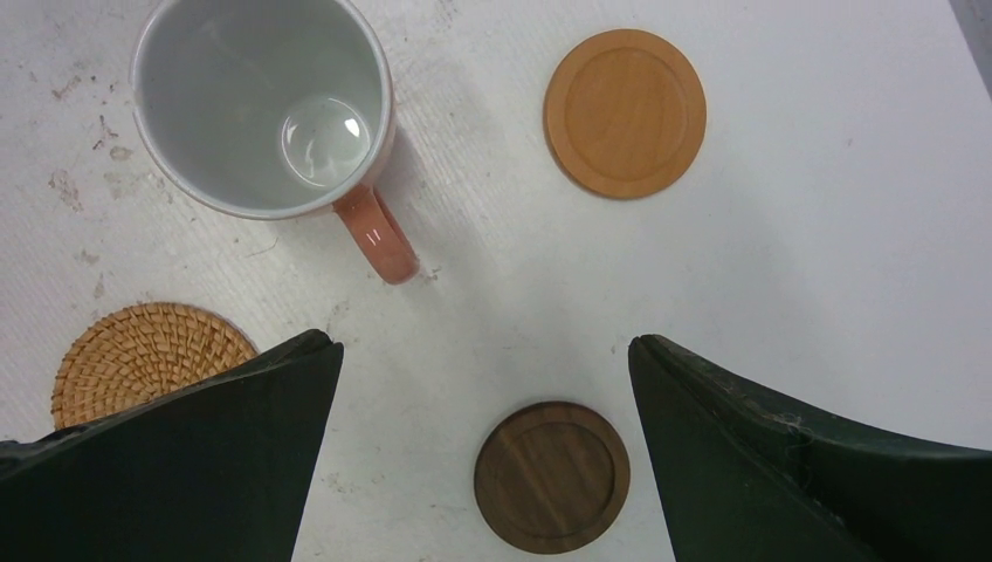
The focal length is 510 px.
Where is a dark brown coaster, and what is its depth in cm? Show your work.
Pixel: (551, 477)
Edges: (474, 478), (629, 478)
Apparent size = 629 - 474 = 155 px
Actual size ~ 9.0 cm
Depth = focal length * actual size / apparent size = 510 * 9.0 / 155 = 29.6 cm
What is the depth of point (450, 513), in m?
0.290
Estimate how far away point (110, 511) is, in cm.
6.1
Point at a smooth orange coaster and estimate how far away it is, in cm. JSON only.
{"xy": [625, 112], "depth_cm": 27.4}
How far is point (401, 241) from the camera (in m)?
0.203
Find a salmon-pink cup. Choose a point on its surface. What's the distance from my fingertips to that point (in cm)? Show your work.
Where the fingertips would meet: at (481, 342), depth ~ 14.9 cm
Salmon-pink cup: at (263, 105), depth ~ 22.2 cm
Forward = object depth - fingertip depth = 22.2 - 14.9 = 7.3 cm
Right of the fingertips ~ -9.8 cm
Down from the fingertips ~ -9.5 cm
Straight-line distance = sqrt(forward**2 + right**2 + down**2) = sqrt(7.3**2 + (-9.8)**2 + (-9.5)**2) = 15.5 cm
